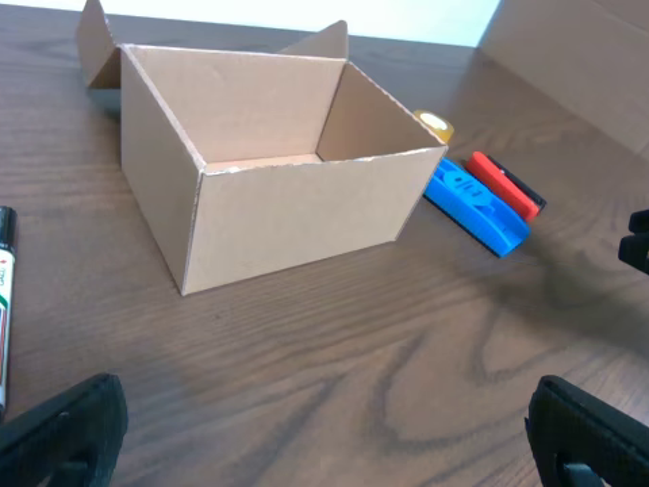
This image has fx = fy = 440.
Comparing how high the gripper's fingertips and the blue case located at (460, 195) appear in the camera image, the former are lower.
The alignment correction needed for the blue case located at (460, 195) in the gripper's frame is 0.133 m right and 0.074 m down.
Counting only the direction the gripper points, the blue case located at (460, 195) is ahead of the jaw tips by 0.337 m.
